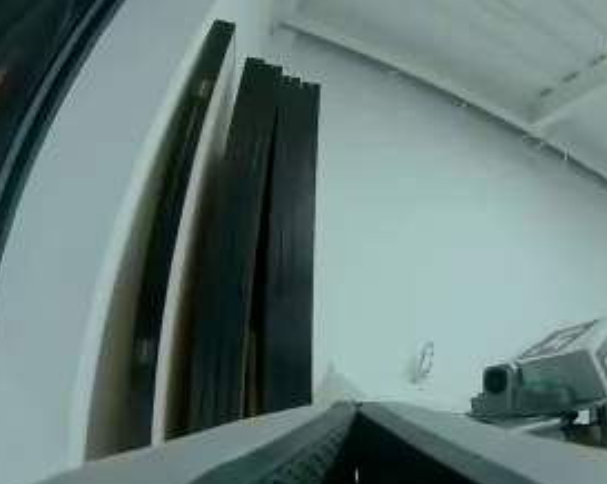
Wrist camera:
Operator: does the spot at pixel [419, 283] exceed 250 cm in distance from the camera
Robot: No.
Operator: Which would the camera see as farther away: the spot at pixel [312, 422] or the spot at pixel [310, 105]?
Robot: My answer is the spot at pixel [310, 105].
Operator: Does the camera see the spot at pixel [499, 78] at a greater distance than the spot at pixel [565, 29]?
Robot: Yes.
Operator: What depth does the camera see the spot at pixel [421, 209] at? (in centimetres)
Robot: It's roughly 205 cm from the lens.
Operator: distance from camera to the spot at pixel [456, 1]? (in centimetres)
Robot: Close to 161 cm.
